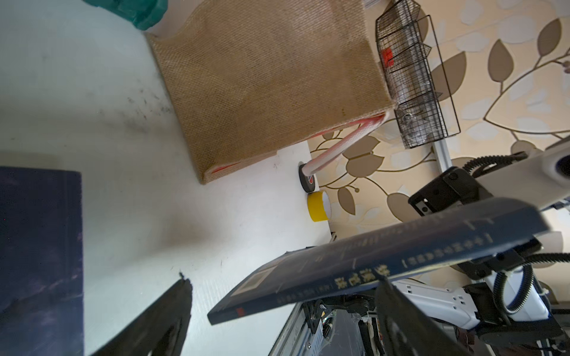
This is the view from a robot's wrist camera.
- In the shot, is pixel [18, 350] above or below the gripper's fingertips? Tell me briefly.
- In the shot, pixel [18, 350] is below the gripper's fingertips.
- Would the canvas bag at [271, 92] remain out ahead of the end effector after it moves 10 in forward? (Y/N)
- N.
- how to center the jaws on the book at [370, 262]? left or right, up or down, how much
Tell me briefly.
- 1.6 in right and 0.4 in up.
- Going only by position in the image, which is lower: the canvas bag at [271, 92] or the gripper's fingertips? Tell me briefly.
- The gripper's fingertips are lower in the image.
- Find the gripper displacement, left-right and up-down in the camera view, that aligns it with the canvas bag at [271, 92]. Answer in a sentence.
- The offset is 0.6 in left and 2.6 in up.
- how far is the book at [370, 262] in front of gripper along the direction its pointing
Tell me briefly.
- Around 0.2 in to go.
